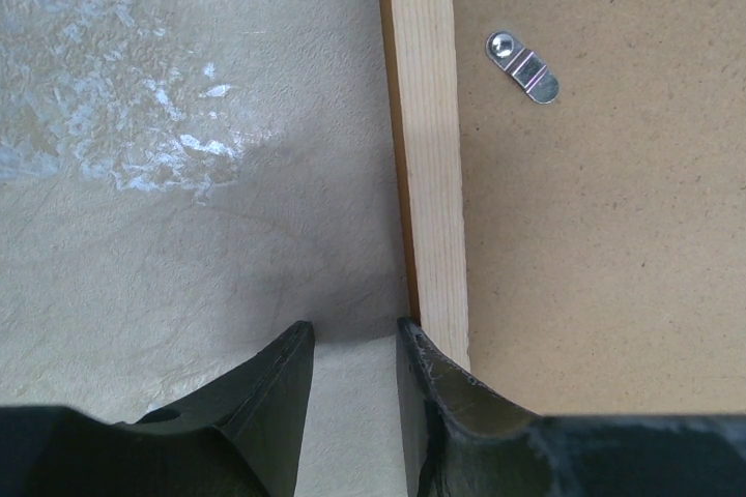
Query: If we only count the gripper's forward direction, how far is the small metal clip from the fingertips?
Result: 47 mm.
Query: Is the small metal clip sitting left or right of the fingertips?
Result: Right.
